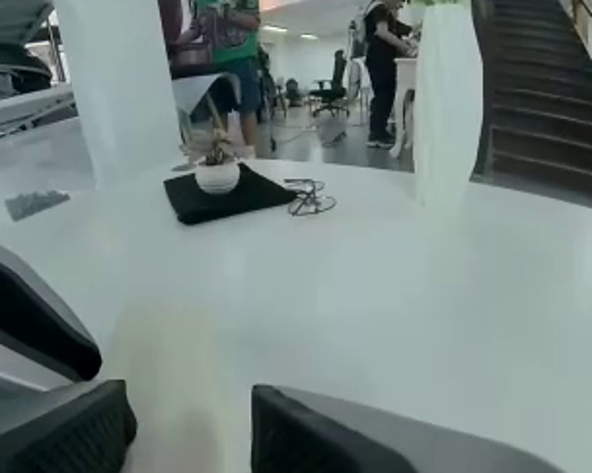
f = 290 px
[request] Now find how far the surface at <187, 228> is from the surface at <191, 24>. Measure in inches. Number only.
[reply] 66.9
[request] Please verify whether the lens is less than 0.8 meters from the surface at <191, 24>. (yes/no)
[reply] No
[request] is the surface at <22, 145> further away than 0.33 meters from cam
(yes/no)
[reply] Yes
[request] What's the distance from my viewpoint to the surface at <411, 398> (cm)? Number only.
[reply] 14.5
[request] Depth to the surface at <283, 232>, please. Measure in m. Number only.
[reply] 0.303
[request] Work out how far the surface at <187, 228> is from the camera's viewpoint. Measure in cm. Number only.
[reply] 31.2
